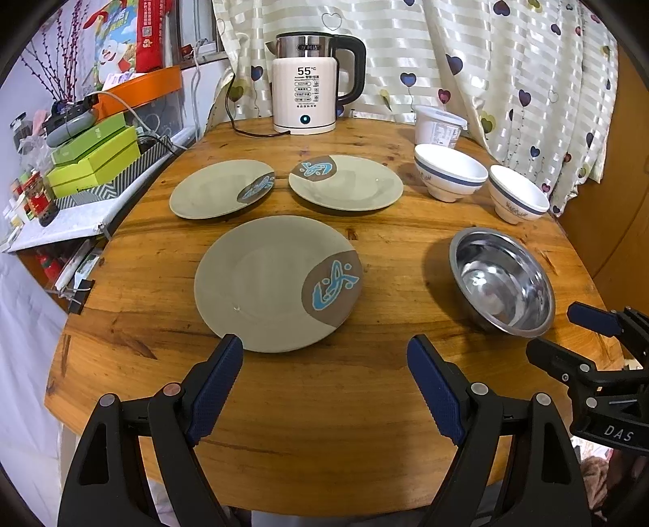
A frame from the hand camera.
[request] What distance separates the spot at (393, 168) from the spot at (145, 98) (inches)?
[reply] 23.3 in
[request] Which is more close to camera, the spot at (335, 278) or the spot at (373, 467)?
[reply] the spot at (373, 467)
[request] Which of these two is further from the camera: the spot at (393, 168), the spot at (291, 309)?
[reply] the spot at (393, 168)
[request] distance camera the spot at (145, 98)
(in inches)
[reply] 14.5 in
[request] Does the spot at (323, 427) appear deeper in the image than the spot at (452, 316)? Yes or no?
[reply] no
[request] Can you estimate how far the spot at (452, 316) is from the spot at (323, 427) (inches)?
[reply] 5.7 in
